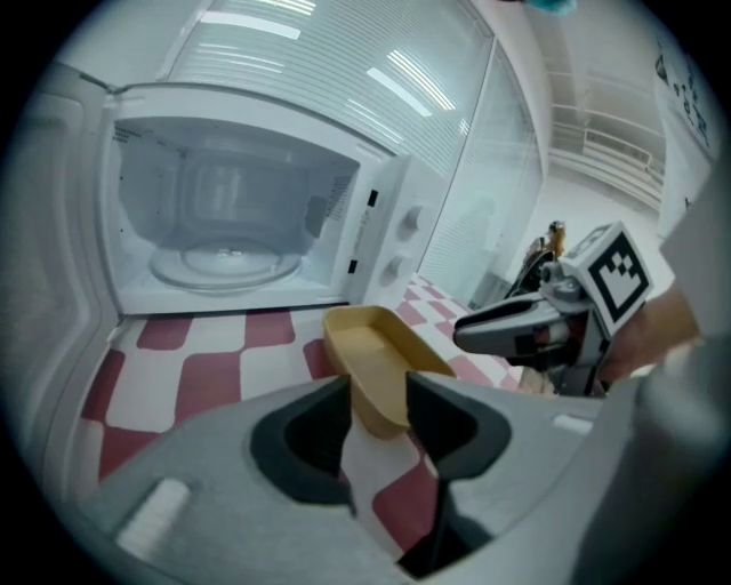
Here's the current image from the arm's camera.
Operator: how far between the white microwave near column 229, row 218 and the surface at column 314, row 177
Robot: 0.228 meters
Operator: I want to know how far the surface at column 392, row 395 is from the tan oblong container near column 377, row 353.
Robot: 0.063 meters
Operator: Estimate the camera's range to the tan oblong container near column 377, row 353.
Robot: 0.232 meters
